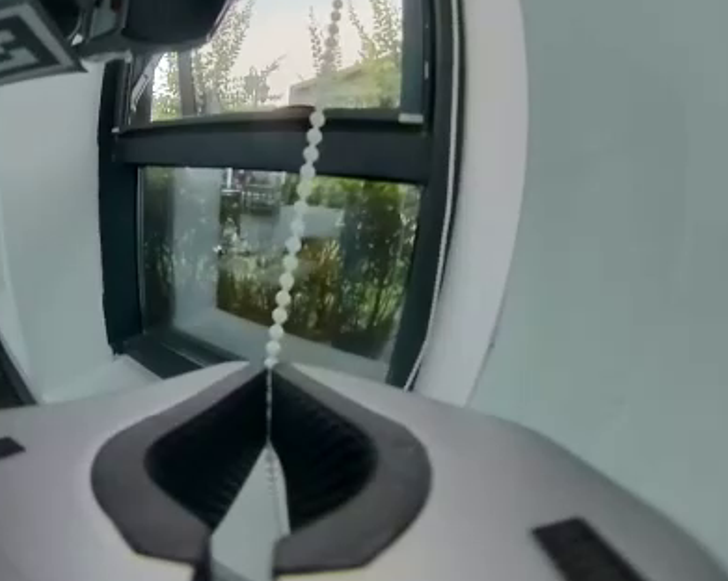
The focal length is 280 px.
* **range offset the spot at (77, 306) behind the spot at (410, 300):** 108 millimeters.
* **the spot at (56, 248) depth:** 397 millimeters.
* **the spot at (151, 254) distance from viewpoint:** 677 millimeters.
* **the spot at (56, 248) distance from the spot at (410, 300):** 764 millimeters.
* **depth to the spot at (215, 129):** 393 millimeters.
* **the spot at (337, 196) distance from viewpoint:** 551 millimeters.
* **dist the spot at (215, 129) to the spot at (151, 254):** 510 millimeters.
